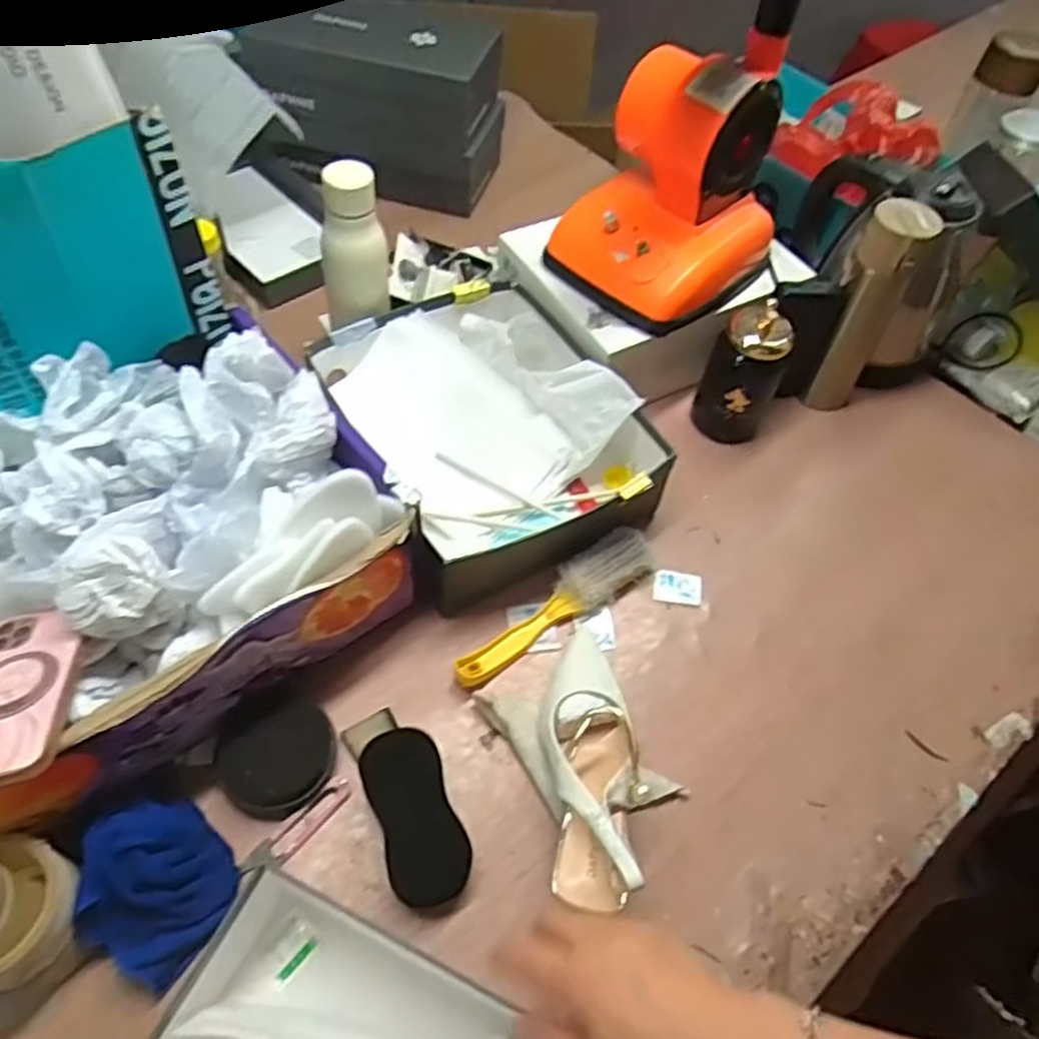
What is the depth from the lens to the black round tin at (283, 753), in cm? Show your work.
Opposite edges: (227, 797), (334, 728)
Physical size across the line of sight ≈ 10.2 cm
Size in pixels = sqrt((334 - 227)^2 + (797 - 728)^2) = 127 px
Focal length ≈ 790 px
Distance = focal length * physical size / size in pixels = 790 * 10.2 / 127 = 63.4 cm
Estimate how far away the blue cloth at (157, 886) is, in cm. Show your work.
Opposite edges: (198, 806), (85, 946)
Physical size across the line of sight ≈ 12.7 cm
Size in pixels = sqrt((198 - 85)^2 + (946 - 806)^2) = 180 px
Distance = focal length * physical size / size in pixels = 790 * 12.7 / 180 = 55.7 cm
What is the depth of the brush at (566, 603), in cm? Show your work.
Opposite edges: (454, 672), (647, 542)
Physical size across the line of sight ≈ 21.5 cm
Size in pixels = sqrt((647 - 454)^2 + (672 - 542)^2) = 233 px
Distance = focal length * physical size / size in pixels = 790 * 21.5 / 233 = 72.9 cm
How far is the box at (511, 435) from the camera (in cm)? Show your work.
Opposite edges: (418, 308), (551, 566)
Physical size across the line of sight ≈ 29.6 cm
Size in pixels = sqrt((551 - 418)^2 + (566 - 308)^2) = 290 px
Distance = focal length * physical size / size in pixels = 790 * 29.6 / 290 = 80.6 cm
